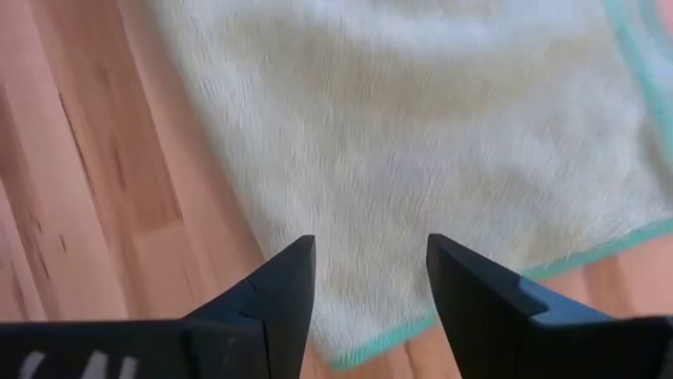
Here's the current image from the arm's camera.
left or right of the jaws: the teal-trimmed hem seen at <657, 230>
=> Should be right.
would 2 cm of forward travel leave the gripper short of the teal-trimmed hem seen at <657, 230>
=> Yep
